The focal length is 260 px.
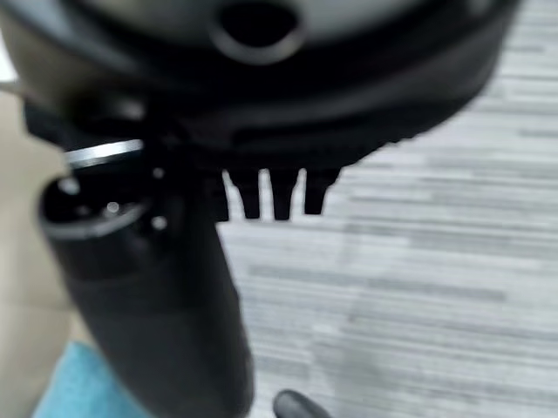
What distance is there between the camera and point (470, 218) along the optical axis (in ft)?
2.08

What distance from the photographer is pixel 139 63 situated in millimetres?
44

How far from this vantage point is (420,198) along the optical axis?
26.39 inches

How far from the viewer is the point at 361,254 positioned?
0.64 metres

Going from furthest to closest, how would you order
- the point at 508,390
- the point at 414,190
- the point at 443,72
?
the point at 414,190, the point at 508,390, the point at 443,72

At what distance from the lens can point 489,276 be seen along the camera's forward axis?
1.894 feet

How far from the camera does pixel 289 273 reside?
25.88 inches

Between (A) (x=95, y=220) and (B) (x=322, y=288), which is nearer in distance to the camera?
(A) (x=95, y=220)

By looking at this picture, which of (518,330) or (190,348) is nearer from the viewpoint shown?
(190,348)

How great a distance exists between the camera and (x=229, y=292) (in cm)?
8.7

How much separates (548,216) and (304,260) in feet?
1.88

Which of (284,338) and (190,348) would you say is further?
(284,338)

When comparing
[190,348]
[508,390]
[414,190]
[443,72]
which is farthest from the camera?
[414,190]

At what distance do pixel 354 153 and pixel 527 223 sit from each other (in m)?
0.77

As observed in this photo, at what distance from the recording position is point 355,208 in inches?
27.19

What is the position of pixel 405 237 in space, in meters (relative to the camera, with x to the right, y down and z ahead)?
(0.311, 0.046, 0.641)

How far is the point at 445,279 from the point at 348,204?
10.96 inches

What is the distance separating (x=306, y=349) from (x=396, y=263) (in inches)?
11.29

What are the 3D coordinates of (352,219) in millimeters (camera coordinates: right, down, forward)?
(194, 2, 682)

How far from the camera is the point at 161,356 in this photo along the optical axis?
2.98 inches

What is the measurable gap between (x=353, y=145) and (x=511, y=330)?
69.7 centimetres

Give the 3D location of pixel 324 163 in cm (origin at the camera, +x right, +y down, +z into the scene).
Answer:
(1.3, -1.5, 7.2)

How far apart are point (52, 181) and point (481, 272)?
2.415 ft
